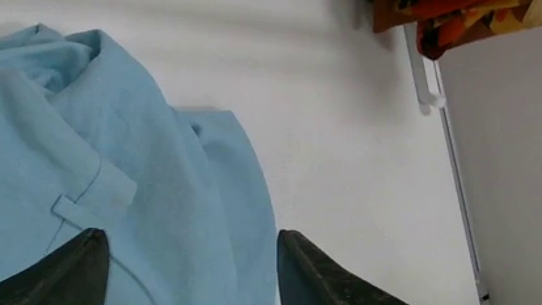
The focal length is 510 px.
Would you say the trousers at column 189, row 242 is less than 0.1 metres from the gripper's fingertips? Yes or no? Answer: No
